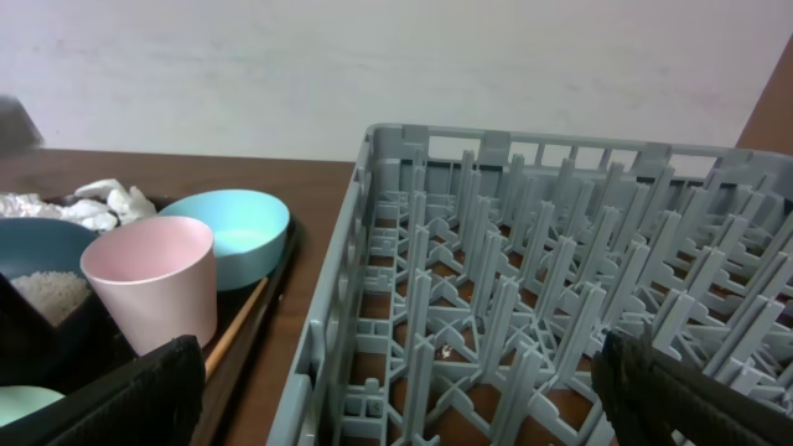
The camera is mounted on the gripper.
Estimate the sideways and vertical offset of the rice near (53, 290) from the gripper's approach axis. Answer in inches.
left: 11.0 and down: 4.6
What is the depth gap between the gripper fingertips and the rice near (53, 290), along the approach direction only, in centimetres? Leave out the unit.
20.0
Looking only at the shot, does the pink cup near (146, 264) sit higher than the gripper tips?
Yes
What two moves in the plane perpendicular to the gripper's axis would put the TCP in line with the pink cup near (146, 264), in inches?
left: 7.0 and down: 3.0
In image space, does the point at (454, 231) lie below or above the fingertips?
Above
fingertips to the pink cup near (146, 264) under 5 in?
No
